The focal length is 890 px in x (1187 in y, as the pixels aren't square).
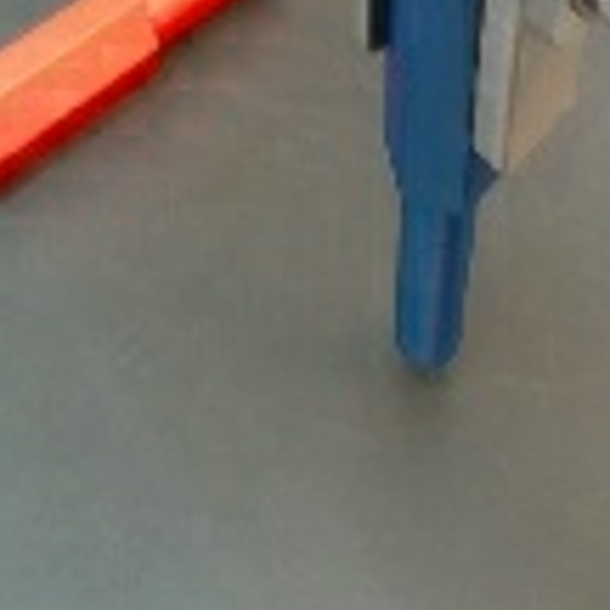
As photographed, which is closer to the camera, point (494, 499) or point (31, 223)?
point (494, 499)

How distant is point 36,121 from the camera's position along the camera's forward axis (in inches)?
9.29

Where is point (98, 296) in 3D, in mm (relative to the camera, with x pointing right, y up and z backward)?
(-50, 2, -222)

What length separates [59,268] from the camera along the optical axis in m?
0.228

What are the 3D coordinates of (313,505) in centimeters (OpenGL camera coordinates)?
(0.2, -3.2, -19.1)

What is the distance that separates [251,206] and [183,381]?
42mm

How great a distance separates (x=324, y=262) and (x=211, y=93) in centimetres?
5.8

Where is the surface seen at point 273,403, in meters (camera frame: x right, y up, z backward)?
(-0.006, -0.016, -0.203)

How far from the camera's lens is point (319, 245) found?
223 mm

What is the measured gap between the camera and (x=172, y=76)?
0.257 metres

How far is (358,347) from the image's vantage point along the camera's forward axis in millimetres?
208

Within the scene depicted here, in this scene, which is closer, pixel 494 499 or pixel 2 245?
pixel 494 499

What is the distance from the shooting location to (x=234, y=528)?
7.51 inches

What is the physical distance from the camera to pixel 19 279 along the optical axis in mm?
228

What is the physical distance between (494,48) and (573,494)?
8.9cm

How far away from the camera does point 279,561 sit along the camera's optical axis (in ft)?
0.610

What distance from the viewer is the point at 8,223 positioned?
0.237 meters

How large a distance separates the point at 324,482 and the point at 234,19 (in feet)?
0.393

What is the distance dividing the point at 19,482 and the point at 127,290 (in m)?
0.042

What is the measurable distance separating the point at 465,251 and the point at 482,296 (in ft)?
0.089
